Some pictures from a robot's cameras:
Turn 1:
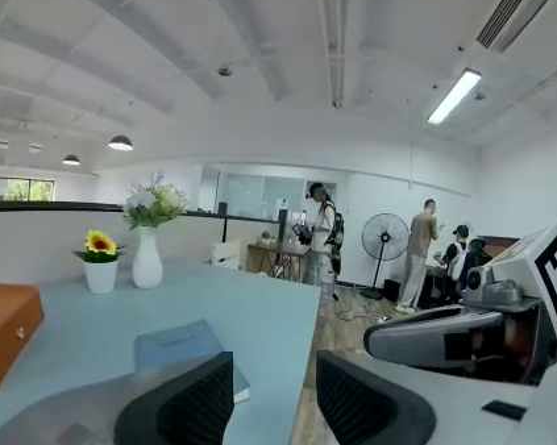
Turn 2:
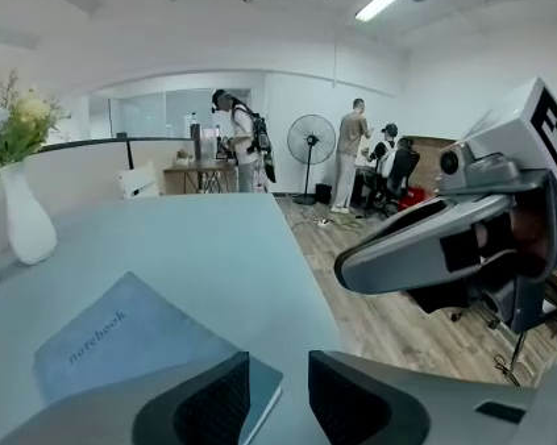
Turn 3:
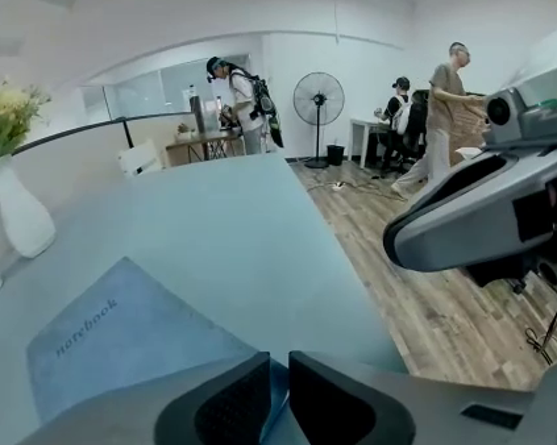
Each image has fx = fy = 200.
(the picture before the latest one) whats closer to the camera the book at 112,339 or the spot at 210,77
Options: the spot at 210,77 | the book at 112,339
the book at 112,339
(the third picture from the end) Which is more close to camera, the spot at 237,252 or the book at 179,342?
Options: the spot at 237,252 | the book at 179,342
the book at 179,342
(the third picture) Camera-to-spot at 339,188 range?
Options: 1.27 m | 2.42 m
2.42 m
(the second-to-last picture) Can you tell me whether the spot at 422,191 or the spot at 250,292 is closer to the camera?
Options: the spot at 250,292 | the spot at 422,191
the spot at 250,292
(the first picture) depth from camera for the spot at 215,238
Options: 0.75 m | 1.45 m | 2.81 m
1.45 m
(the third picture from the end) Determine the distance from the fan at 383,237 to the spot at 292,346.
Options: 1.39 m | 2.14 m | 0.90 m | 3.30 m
3.30 m
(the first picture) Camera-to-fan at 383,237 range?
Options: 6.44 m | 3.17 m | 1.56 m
3.17 m
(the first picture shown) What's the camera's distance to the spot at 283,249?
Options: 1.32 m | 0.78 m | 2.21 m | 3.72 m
2.21 m
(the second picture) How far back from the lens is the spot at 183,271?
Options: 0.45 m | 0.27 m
0.27 m
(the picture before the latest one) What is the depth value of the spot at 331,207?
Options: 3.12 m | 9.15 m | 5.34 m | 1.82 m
3.12 m
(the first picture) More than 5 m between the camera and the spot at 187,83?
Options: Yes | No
No
